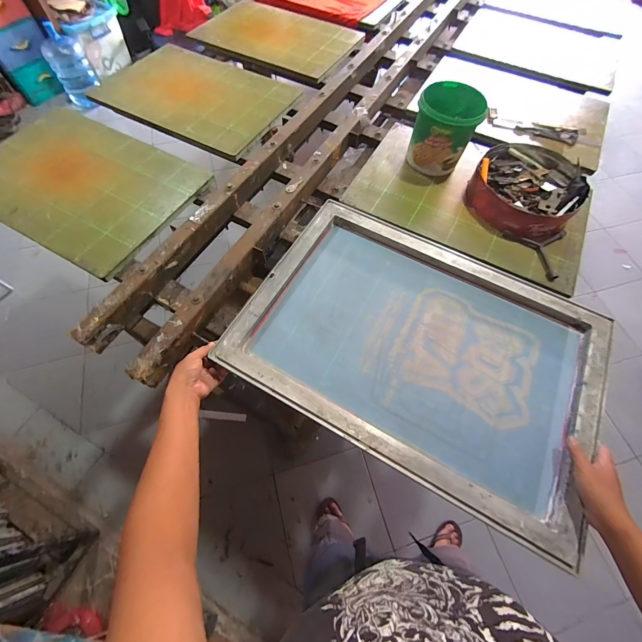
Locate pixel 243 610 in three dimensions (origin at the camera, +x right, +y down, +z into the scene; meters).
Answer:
(-0.278, 1.036, 1.113)

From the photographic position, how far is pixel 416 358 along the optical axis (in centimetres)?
60.5

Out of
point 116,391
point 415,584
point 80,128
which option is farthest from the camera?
point 116,391

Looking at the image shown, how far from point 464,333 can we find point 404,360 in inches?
5.62

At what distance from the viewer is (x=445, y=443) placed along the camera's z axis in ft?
1.786

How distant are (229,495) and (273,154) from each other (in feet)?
4.129

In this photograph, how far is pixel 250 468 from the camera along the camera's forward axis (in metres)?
1.298

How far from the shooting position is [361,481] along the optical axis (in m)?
1.302

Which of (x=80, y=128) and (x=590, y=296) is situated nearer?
(x=80, y=128)

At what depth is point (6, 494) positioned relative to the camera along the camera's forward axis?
3.828ft

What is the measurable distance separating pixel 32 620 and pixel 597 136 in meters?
2.330

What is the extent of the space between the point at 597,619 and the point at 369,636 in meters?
1.271

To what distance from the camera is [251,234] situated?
69.1 cm

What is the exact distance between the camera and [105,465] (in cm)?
130.9

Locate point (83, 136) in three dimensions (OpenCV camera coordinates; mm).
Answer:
(-677, -527, 863)

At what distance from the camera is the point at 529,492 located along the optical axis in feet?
1.687

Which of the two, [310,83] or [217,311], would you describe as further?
[310,83]

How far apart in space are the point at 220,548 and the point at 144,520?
41.34 inches

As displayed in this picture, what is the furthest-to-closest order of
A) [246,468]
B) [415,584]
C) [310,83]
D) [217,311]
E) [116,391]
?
[116,391] > [246,468] > [310,83] > [217,311] > [415,584]

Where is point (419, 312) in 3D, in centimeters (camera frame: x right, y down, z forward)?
(20.8, -1.8, 64.3)

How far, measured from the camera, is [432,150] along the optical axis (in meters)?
0.778

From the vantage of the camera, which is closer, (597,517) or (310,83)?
(597,517)

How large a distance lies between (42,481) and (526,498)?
5.434ft
